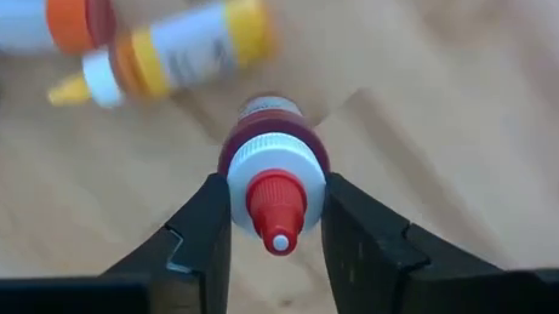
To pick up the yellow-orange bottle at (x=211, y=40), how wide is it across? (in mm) Something like 34 mm.
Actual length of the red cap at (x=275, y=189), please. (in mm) Maybe 19 mm.
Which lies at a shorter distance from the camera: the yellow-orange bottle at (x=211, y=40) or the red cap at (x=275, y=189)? Going with the red cap.
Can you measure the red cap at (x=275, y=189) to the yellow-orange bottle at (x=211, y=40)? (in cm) Around 11.7 cm, point to point.
